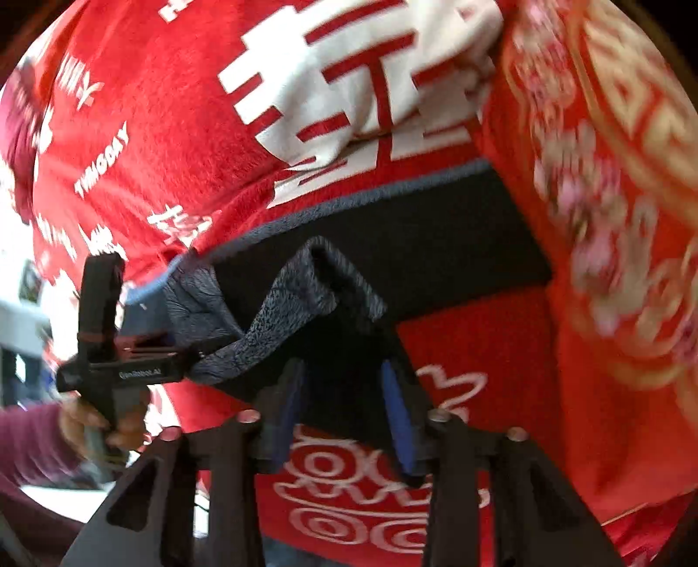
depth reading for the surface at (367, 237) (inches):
9
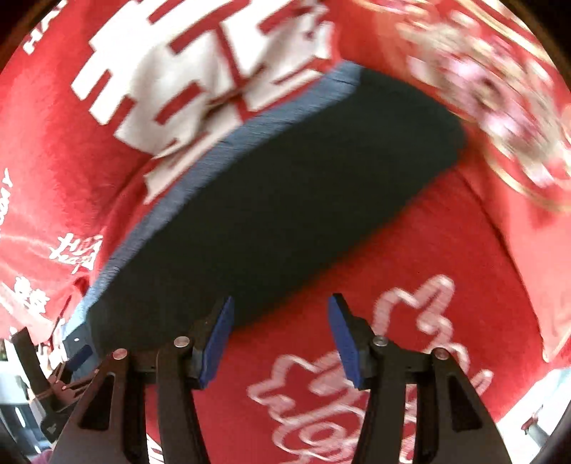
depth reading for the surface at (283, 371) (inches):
6
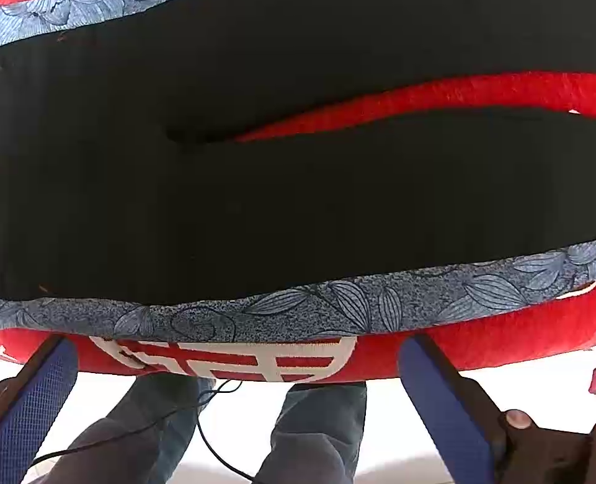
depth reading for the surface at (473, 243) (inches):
11
